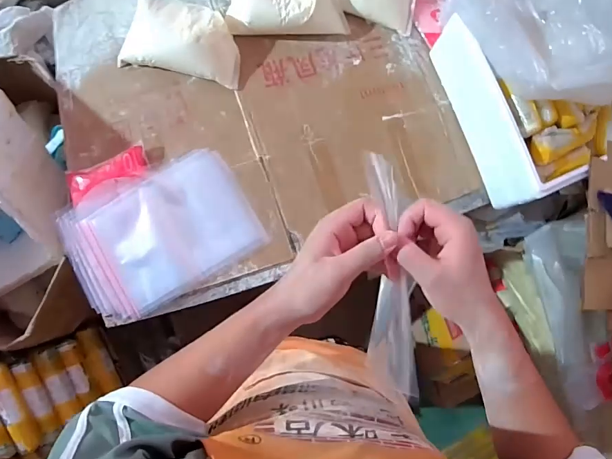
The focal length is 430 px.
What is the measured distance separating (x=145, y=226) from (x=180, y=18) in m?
0.49

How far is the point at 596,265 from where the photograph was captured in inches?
30.28

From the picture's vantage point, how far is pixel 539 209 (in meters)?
1.06

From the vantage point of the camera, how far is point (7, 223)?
3.382 feet

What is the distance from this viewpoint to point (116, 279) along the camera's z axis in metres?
0.85

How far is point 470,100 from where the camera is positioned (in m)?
0.87

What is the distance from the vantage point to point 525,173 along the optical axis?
2.611 feet

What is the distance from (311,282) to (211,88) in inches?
28.41

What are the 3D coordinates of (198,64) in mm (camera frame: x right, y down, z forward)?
(-247, -370, 893)

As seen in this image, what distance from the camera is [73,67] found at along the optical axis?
91.7 centimetres

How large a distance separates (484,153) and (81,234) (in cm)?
91.8

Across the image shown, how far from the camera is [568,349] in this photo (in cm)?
91.2

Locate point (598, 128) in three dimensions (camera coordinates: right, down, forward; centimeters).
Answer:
(75.4, -23.5, 88.4)

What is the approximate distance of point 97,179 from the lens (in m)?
0.84

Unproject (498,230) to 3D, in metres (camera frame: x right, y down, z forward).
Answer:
(0.502, 0.014, 1.033)

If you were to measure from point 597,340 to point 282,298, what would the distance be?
3.292 ft

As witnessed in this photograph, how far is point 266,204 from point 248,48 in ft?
1.26

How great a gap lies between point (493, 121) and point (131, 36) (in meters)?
0.87
